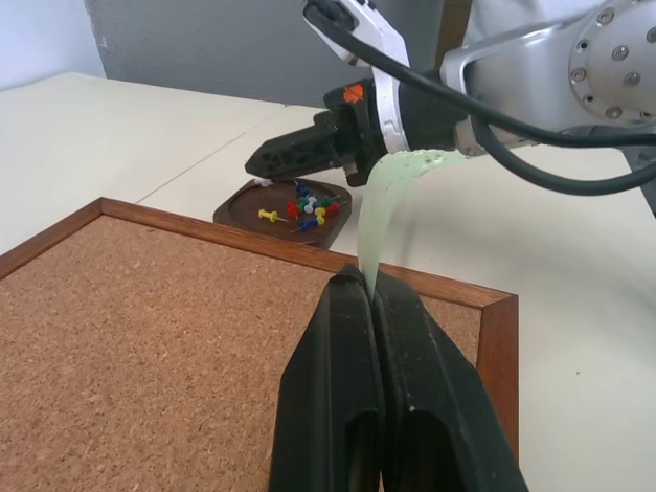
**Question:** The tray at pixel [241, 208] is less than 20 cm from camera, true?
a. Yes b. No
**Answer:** b. No

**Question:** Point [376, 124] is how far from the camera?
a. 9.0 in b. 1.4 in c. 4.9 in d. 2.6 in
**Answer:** a. 9.0 in

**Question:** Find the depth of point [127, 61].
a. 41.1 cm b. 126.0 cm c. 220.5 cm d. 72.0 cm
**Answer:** d. 72.0 cm

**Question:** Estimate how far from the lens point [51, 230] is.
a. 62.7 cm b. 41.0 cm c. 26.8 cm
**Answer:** c. 26.8 cm

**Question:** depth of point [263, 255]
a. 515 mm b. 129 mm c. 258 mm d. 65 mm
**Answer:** c. 258 mm

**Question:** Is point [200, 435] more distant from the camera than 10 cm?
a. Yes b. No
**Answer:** a. Yes

